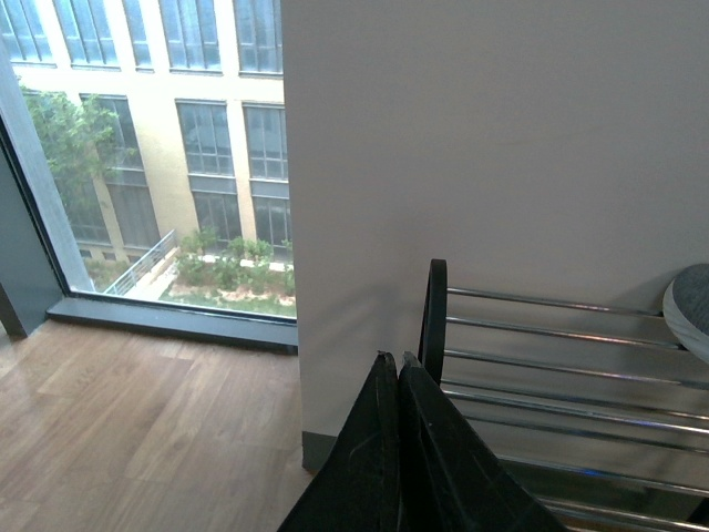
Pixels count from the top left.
Input: Compare the depth of the point at (122, 508) and the point at (585, 152). Which is farther?
A. the point at (585, 152) B. the point at (122, 508)
Output: B. the point at (122, 508)
Input: Taking 400 mm as the threshold, is the point at (365, 118) beyond it from the camera?
A. Yes B. No
Output: A. Yes
Input: What is the depth value of the point at (33, 478)?
A. 866 mm B. 1326 mm
Output: A. 866 mm
Input: Please give distance of the point at (585, 152) from the point at (365, 118).
A. 72 mm B. 132 mm C. 241 mm
Output: C. 241 mm
Input: How far is the point at (433, 96) from me, looking through this camera?
A. 466 mm B. 826 mm C. 263 mm
Output: A. 466 mm
Input: In this image, which is closer: the point at (688, 88) or the point at (147, 482)?
A. the point at (688, 88) B. the point at (147, 482)
Output: A. the point at (688, 88)
Input: Work out how far the point at (122, 508) is from the point at (688, 88).
A. 511 mm B. 2185 mm C. 4520 mm D. 1057 mm
Output: D. 1057 mm
